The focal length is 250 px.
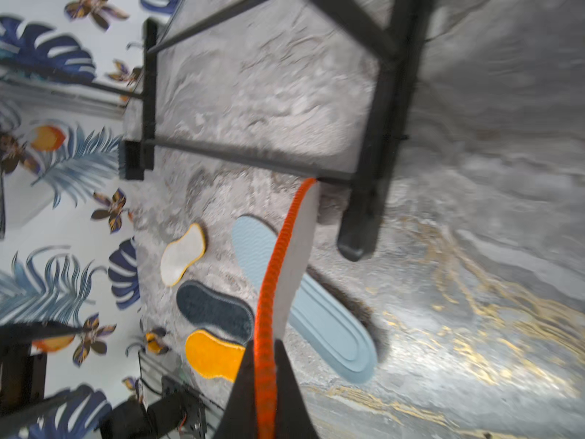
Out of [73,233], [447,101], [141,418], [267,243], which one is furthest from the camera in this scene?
[73,233]

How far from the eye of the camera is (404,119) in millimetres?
207

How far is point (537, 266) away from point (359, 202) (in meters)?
0.115

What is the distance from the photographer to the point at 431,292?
0.212m

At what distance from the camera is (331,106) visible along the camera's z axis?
25.9cm

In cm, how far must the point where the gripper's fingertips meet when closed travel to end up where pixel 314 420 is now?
27.0

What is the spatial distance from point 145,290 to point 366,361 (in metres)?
0.663

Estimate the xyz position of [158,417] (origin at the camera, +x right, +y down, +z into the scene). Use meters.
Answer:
(-0.270, 0.370, 0.472)

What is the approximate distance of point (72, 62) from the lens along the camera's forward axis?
1.878ft

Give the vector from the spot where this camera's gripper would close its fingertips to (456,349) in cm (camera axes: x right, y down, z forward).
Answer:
(13.3, 4.3, 10.8)

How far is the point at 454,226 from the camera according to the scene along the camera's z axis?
20.0 centimetres

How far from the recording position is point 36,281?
1.889 feet

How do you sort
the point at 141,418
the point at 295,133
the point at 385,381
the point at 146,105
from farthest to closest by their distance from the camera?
the point at 146,105
the point at 141,418
the point at 295,133
the point at 385,381

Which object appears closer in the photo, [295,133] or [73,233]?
[295,133]

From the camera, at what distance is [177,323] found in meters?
0.539

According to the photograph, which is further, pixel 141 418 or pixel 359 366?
pixel 141 418

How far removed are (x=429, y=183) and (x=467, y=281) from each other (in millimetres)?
73

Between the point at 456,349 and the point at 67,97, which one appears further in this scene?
the point at 67,97

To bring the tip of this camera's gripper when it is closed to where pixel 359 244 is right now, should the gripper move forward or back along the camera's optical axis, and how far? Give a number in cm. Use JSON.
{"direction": "forward", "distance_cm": 12.6}

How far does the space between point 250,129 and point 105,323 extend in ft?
2.375

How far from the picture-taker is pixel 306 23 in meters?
0.272

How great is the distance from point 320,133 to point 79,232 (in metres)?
0.774

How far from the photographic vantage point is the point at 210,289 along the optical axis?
1.416ft

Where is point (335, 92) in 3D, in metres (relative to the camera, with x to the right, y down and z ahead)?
(0.043, -0.122, 0.255)

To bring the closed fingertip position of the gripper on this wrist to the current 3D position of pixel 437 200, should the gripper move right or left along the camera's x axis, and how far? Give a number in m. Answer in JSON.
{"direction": "right", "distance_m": 0.122}

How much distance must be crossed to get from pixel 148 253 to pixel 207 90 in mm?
451

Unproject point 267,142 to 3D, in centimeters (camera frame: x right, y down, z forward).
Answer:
(-3.4, -9.6, 32.1)
